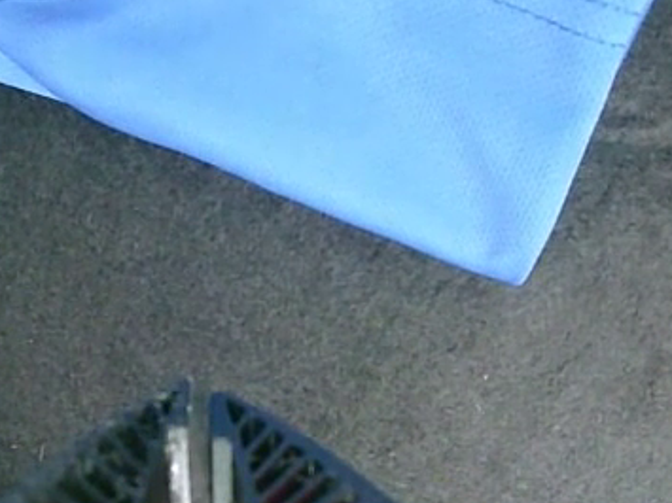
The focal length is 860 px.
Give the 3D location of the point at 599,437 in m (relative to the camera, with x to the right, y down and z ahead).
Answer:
(0.072, 0.052, 0.248)

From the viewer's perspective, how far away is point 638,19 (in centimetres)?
20.3

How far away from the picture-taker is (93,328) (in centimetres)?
22.5

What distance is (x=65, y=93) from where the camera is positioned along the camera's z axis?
191mm

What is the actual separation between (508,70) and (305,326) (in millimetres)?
81

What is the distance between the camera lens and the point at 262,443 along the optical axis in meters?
0.116

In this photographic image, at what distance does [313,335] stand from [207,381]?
32mm

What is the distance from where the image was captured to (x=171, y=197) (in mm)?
212

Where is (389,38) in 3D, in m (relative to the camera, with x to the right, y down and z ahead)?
(0.012, -0.048, 0.199)

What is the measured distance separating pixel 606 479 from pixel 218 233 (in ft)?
0.433

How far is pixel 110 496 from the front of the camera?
0.340 ft

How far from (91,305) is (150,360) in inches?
0.88

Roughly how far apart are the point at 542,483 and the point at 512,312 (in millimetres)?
56

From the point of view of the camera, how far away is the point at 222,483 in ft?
0.383

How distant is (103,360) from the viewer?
0.229 metres

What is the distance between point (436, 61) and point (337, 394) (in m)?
0.093

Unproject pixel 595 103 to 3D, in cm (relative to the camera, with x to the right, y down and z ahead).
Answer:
(5.9, -3.4, 20.7)

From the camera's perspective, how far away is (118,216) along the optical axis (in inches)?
8.39
